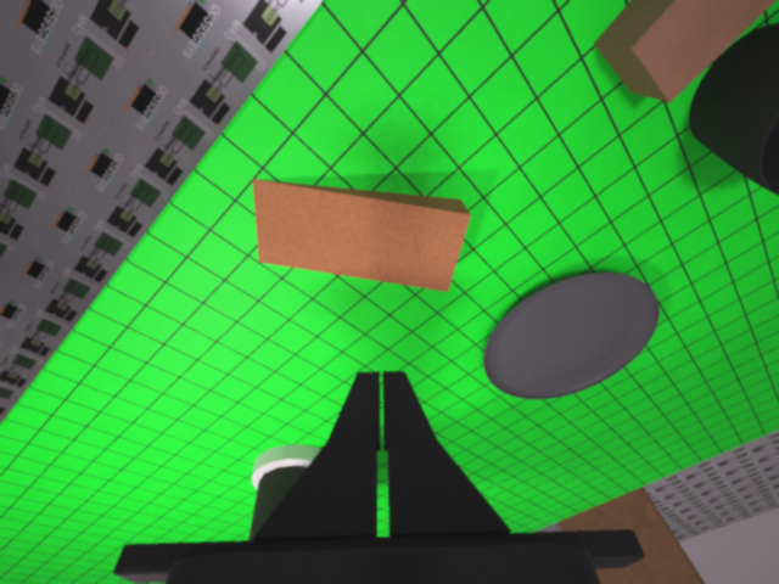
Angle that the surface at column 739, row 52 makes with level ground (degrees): 78
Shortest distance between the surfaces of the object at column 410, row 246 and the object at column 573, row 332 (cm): 6.9
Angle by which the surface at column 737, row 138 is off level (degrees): 82
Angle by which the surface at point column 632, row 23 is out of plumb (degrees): 0
